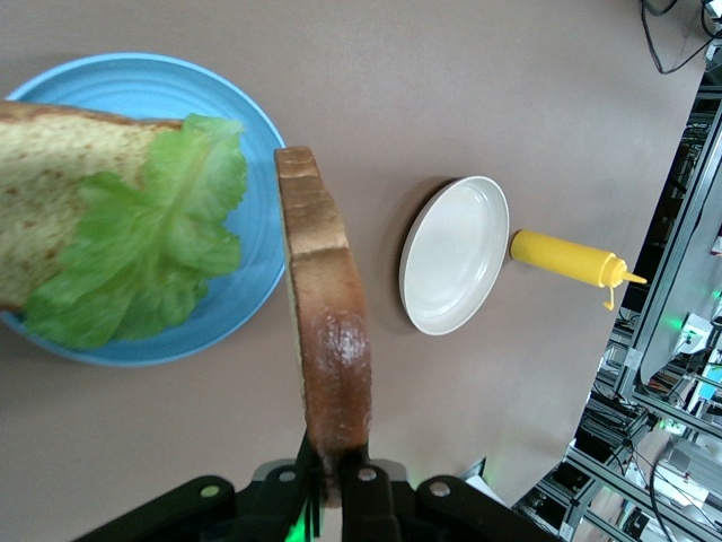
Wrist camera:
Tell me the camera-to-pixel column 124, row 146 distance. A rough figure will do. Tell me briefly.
24cm or so.

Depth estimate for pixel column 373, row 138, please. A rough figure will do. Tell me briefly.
Around 41cm.

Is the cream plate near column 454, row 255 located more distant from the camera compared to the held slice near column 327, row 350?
Yes.

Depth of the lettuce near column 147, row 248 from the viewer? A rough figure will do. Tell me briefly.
The camera is 26cm from the lettuce near column 147, row 248.

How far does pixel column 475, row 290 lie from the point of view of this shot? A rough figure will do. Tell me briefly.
Its depth is about 61cm.

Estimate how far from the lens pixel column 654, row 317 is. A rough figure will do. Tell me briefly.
It's roughly 181cm from the lens.

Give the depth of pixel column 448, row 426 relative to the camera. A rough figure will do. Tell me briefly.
About 73cm from the camera.

